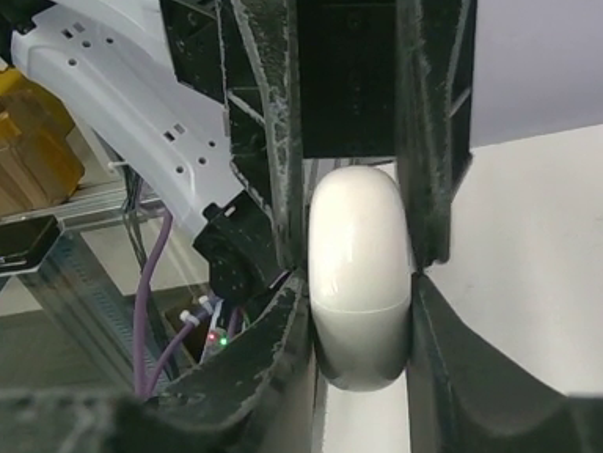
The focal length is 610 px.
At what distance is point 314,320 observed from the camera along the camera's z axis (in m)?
0.119

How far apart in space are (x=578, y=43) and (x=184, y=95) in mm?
468

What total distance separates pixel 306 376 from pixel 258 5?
9.2 cm

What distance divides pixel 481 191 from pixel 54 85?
1.335 ft

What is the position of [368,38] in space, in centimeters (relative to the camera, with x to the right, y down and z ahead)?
(2.1, -5.7, 18.4)

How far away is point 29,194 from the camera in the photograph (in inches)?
34.49

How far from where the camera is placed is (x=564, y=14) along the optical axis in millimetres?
656

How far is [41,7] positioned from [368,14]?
34.7 centimetres

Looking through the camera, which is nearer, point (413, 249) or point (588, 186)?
point (413, 249)

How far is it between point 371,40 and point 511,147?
0.531 m

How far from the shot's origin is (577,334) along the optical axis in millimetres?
455

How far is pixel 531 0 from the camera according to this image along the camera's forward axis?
651 millimetres

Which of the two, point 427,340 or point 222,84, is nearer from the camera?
point 427,340

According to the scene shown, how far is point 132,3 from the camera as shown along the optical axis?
0.342 metres

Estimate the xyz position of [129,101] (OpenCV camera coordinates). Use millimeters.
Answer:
(-124, -91, 457)

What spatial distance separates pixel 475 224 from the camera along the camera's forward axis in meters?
0.589

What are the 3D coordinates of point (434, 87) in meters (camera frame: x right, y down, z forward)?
(0.031, -0.033, 0.141)

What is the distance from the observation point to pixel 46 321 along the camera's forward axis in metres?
0.860

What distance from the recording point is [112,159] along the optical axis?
863mm

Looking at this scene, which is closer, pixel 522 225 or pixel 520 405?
pixel 520 405

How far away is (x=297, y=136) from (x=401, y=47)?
3.8cm

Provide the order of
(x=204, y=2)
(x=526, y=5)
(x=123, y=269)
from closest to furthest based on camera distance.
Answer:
(x=204, y=2) < (x=526, y=5) < (x=123, y=269)

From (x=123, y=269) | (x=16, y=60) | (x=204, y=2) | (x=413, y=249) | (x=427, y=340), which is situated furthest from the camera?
(x=123, y=269)
